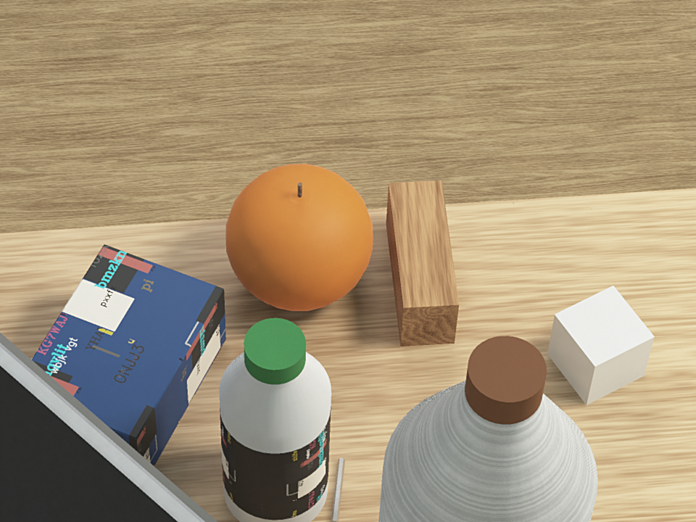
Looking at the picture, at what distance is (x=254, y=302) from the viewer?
3.857 feet

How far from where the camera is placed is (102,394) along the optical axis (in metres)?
1.077

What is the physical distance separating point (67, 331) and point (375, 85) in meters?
1.315

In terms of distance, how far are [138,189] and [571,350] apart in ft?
3.982

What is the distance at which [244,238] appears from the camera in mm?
1127

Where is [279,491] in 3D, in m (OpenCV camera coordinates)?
(-0.035, 0.117, 1.052)

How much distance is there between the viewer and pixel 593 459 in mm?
849

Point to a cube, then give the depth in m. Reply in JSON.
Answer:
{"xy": [599, 344], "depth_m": 1.118}

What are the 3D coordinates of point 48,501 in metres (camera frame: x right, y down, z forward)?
(-0.138, 0.110, 0.951)

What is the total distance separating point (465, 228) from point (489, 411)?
1.429 ft

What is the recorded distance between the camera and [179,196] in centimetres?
227.8

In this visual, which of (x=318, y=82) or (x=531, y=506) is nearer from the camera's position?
(x=531, y=506)

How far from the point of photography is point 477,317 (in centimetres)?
117.3

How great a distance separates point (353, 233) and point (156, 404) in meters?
0.146

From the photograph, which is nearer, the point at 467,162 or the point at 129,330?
the point at 129,330

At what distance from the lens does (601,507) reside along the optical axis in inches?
43.43

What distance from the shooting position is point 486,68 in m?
2.400

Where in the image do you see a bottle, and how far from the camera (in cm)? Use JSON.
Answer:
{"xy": [275, 427], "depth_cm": 100.8}
